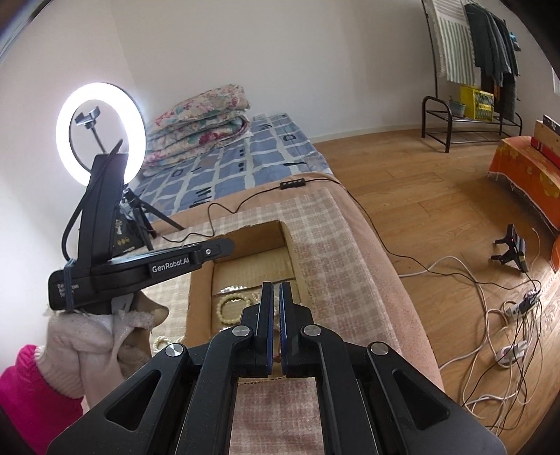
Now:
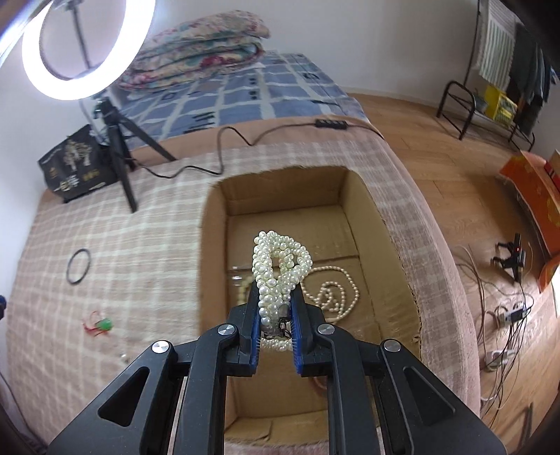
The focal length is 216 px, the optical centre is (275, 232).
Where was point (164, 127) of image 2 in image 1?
[175, 202]
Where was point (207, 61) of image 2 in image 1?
[204, 138]
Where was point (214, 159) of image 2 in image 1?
[208, 226]
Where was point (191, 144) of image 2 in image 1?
[194, 216]
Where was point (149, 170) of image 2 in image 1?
[165, 238]
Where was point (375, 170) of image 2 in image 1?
[320, 214]
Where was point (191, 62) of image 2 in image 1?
[191, 140]
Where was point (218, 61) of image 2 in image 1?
[213, 137]
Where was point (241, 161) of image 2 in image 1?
[226, 226]
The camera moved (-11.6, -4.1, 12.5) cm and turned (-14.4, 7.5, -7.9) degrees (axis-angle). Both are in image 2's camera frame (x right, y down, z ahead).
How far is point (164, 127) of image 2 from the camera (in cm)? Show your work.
In image 1: (175, 202)
Lens distortion: too large to triangulate
Depth: about 50.1 cm
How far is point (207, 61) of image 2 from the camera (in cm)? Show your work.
In image 1: (204, 138)
Lens distortion: too large to triangulate
Depth: about 69.9 cm
